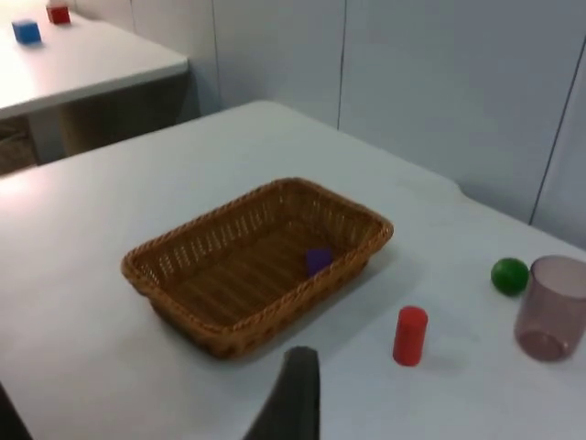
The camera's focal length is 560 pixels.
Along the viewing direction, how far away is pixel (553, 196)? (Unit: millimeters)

Pixel (553, 196) sits about 804 millimeters away.

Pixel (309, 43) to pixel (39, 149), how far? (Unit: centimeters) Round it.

My estimate is 68 centimeters.

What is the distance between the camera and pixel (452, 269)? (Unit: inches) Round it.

Roughly 28 inches from the viewpoint.

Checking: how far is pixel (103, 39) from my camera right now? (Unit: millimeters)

Approximately 1563 millimeters.

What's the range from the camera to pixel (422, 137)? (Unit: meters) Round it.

0.93 meters.

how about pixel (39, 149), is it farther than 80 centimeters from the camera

yes

